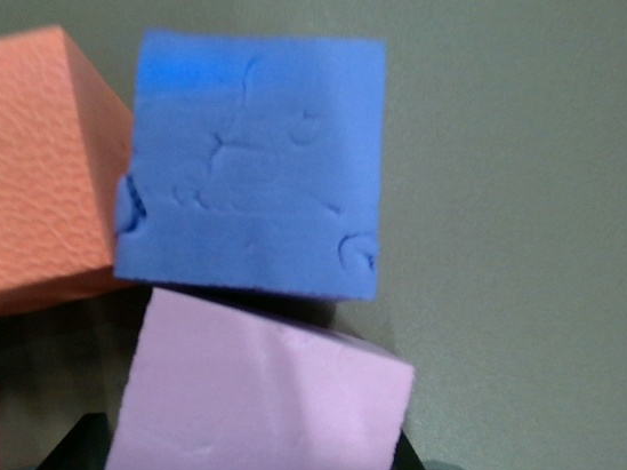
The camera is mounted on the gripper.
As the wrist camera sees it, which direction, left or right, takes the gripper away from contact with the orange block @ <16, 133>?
Right.
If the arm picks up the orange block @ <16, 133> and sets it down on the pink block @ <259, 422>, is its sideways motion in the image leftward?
No.
